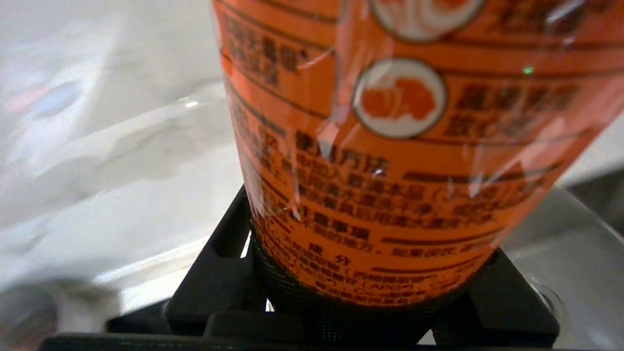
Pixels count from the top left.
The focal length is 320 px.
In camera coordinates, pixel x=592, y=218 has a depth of sixty-one centimetres.
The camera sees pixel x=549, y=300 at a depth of fifty-nine centimetres.
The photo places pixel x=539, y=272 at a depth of sixty-three centimetres.
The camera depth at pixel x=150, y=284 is fifty-one centimetres.
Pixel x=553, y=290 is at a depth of sixty centimetres.
